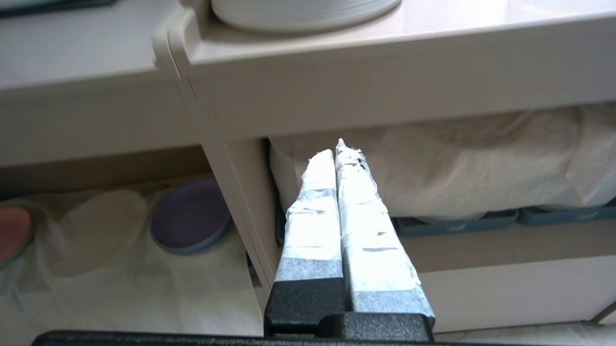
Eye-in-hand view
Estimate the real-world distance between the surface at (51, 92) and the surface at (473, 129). 0.596 m
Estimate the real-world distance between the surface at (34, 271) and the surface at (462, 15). 0.908 m
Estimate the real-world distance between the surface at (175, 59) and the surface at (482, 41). 0.291 m
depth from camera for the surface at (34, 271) 0.663 m
